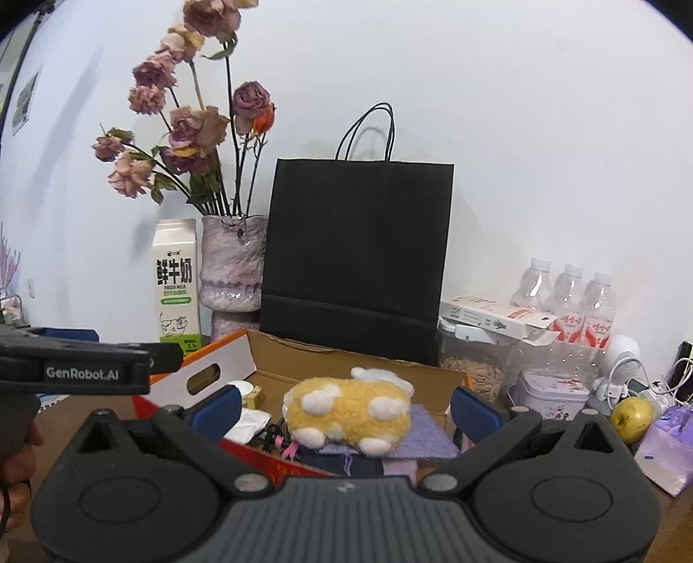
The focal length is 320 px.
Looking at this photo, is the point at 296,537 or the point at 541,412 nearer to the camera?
the point at 296,537

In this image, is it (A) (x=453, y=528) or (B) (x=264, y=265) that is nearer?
(A) (x=453, y=528)

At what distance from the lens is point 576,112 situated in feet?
1.182

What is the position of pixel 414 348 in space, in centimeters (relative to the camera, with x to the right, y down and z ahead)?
(8.7, 4.7, 41.4)

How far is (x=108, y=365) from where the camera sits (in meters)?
0.115

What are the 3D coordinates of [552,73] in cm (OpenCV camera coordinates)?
(35.4, -41.3, 35.1)

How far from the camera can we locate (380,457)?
9.47 inches

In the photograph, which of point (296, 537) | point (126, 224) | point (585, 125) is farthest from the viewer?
point (126, 224)

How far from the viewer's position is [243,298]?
0.467 metres

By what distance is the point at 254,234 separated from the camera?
0.456m

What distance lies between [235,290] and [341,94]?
14.90 inches

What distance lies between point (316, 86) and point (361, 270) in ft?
1.179

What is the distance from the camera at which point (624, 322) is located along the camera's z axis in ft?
1.376

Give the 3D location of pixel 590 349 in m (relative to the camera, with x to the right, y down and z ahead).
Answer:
(0.388, 0.058, 0.405)

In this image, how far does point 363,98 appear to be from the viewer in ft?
1.499

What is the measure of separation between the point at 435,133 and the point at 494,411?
0.482 metres

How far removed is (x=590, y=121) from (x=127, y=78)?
1.113 meters

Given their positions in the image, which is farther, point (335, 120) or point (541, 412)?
point (335, 120)

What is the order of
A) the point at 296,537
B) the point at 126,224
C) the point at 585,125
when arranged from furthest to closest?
the point at 126,224 > the point at 585,125 > the point at 296,537

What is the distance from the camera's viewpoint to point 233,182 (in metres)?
0.520

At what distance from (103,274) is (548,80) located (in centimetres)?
113.7

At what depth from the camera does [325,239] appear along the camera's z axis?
42.3cm

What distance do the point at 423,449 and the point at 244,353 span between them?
0.980 feet
